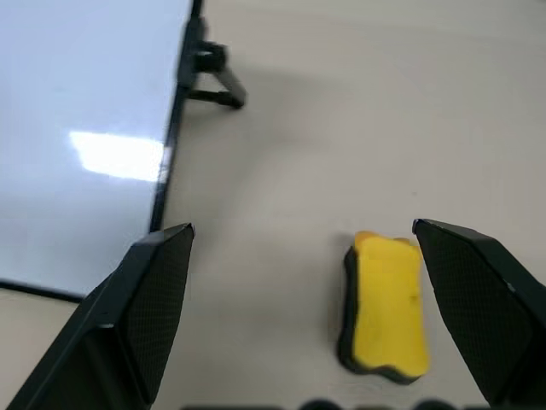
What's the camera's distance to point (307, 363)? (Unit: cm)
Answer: 19.0 centimeters
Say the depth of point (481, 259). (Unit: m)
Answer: 0.071 meters
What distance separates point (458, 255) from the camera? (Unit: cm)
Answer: 8.0 centimeters
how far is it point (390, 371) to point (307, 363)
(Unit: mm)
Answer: 45 millimeters
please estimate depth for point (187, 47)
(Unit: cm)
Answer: 15.7 centimeters
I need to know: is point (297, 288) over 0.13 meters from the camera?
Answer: yes
